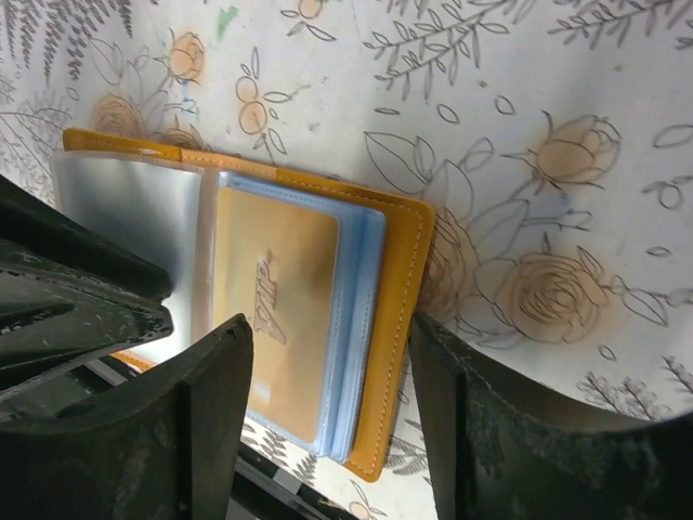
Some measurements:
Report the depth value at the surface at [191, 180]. 17cm.
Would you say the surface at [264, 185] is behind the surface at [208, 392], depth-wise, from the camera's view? Yes.
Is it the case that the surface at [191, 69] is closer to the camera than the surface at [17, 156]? Yes.
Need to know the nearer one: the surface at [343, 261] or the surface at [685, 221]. The surface at [685, 221].
